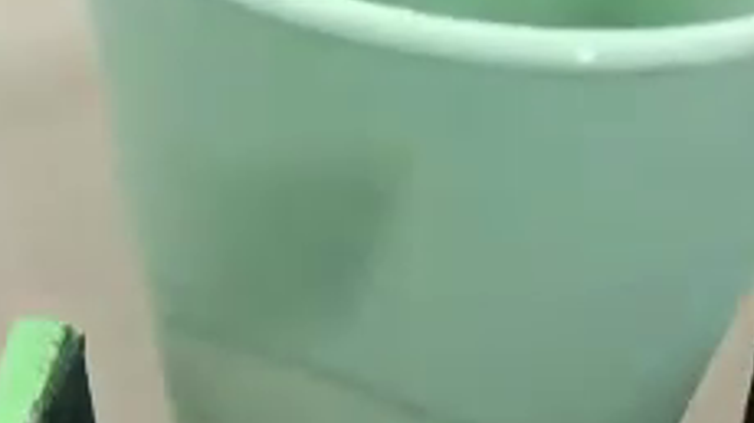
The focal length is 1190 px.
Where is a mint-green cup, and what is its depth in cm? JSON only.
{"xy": [401, 303], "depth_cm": 10.3}
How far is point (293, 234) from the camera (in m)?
0.10
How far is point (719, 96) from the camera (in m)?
0.09
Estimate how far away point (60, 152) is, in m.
0.31
